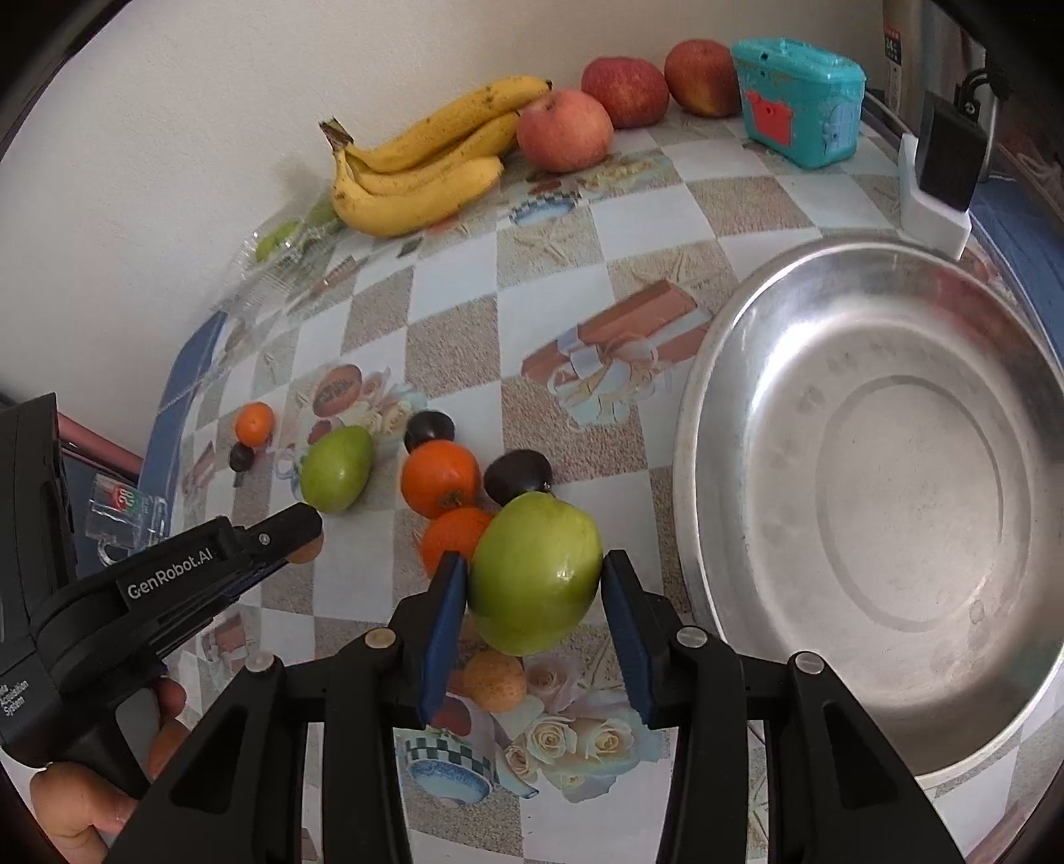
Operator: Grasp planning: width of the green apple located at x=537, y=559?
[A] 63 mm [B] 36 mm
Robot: [B] 36 mm
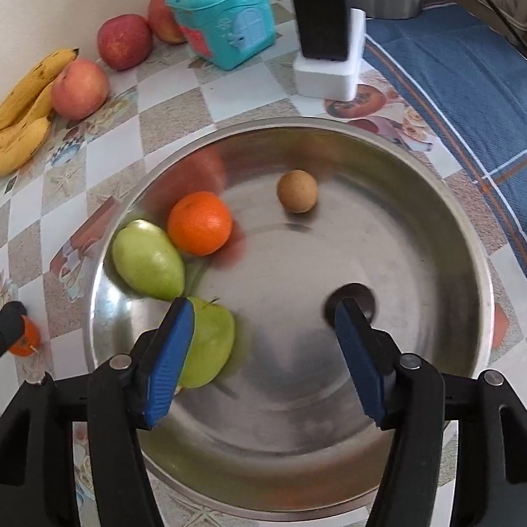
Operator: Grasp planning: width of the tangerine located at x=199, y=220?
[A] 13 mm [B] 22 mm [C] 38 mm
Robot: [C] 38 mm
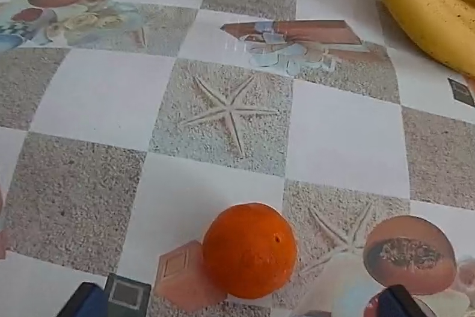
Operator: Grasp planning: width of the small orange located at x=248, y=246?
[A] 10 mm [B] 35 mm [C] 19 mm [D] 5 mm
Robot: [B] 35 mm
